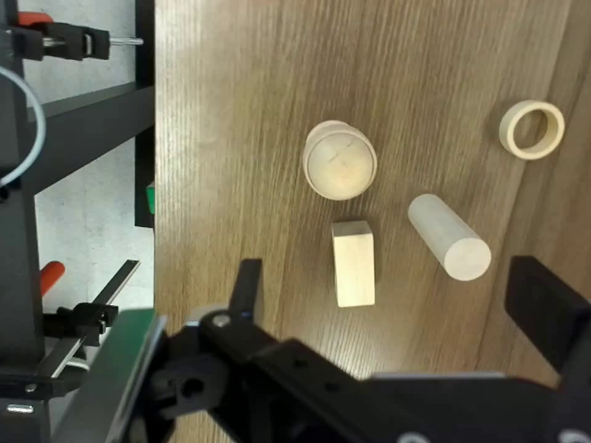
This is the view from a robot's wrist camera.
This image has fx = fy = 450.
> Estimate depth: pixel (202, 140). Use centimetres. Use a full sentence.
In this image, the depth of pixel (202, 140) is roughly 34.4 centimetres.
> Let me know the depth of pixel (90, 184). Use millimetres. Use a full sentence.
Looking through the camera, pixel (90, 184) is about 1056 millimetres away.
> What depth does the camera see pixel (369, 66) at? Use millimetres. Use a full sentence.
The camera sees pixel (369, 66) at a depth of 324 millimetres.
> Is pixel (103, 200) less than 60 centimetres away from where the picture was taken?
No.
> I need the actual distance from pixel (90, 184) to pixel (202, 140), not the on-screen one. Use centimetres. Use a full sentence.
From pixel (90, 184) to pixel (202, 140) it is 81.8 centimetres.
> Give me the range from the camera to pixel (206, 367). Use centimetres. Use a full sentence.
The estimated depth of pixel (206, 367) from the camera is 10.4 centimetres.
